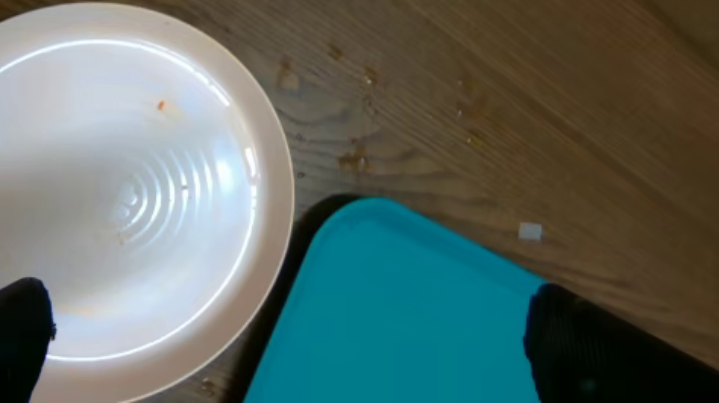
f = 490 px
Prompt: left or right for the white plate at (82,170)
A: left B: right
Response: A: left

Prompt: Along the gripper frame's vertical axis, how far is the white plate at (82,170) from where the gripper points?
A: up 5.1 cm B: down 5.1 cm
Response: B: down 5.1 cm

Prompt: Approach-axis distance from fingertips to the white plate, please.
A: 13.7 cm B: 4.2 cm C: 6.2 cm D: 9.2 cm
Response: A: 13.7 cm

